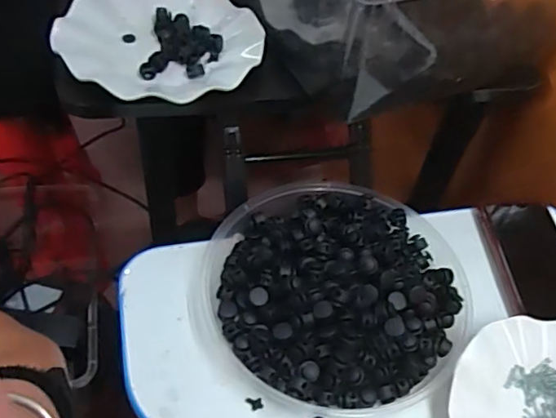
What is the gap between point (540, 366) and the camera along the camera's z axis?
46.2 cm

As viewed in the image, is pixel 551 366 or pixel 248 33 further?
pixel 248 33

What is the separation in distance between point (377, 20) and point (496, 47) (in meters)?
0.138

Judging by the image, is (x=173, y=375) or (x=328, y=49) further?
(x=328, y=49)

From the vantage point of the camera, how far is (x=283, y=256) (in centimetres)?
50.0

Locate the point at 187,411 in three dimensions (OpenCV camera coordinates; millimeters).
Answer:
(-71, 160, 433)

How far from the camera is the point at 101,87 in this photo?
0.484 m

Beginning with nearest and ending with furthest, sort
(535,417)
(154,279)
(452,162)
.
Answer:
(535,417) → (154,279) → (452,162)

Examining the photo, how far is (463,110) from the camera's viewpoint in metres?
0.669

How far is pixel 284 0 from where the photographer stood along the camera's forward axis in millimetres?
602

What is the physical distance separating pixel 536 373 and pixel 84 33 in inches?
20.44

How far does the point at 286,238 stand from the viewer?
1.682 feet

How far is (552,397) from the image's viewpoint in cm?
44.6

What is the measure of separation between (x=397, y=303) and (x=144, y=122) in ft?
2.295

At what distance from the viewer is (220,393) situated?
44.2 cm

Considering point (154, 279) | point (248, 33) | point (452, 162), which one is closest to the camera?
point (154, 279)

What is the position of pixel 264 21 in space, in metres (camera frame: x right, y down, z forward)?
(-0.013, -0.193, 0.583)

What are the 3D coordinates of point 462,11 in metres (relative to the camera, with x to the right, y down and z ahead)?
(0.213, -0.228, 0.638)

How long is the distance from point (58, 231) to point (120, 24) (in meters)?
0.440

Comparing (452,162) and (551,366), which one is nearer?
(551,366)

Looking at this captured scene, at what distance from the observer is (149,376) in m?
0.449

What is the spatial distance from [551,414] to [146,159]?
33.98 inches

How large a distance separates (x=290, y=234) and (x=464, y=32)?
317mm
